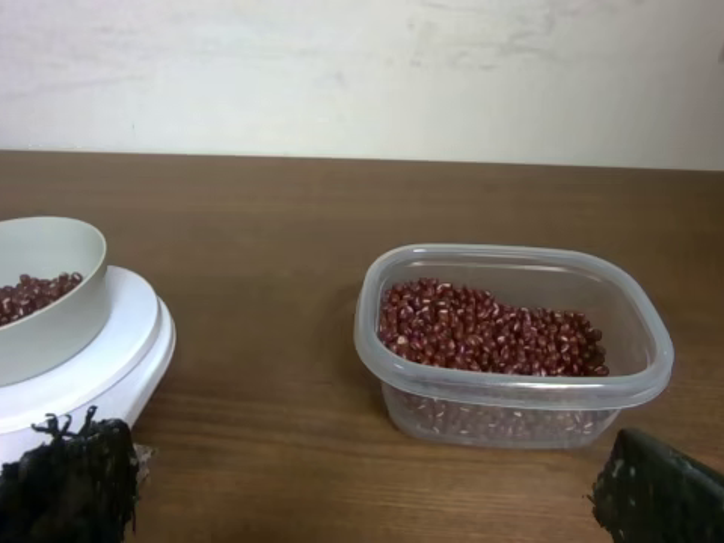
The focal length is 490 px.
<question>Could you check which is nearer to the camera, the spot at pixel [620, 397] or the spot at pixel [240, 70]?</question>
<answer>The spot at pixel [620, 397], I think.</answer>
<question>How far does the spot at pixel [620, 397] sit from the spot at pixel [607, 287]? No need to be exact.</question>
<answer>Roughly 9 cm.</answer>
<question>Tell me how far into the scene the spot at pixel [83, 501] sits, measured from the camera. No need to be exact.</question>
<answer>Approximately 8 cm.</answer>
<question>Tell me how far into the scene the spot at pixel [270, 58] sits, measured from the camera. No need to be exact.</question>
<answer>Approximately 56 cm.</answer>
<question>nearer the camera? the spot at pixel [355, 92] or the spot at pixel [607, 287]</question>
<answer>Should be the spot at pixel [607, 287].</answer>
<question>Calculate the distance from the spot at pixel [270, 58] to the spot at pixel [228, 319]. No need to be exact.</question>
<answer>I get 34 cm.</answer>
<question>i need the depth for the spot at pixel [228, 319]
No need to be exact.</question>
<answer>The camera is 37 cm from the spot at pixel [228, 319].</answer>
